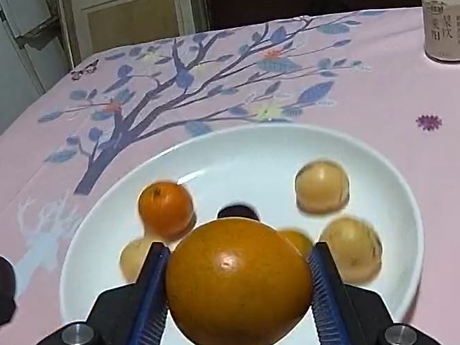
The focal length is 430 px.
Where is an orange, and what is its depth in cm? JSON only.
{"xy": [239, 285], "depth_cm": 9.7}
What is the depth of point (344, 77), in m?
0.491
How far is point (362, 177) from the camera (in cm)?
32.0
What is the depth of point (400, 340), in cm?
7.2
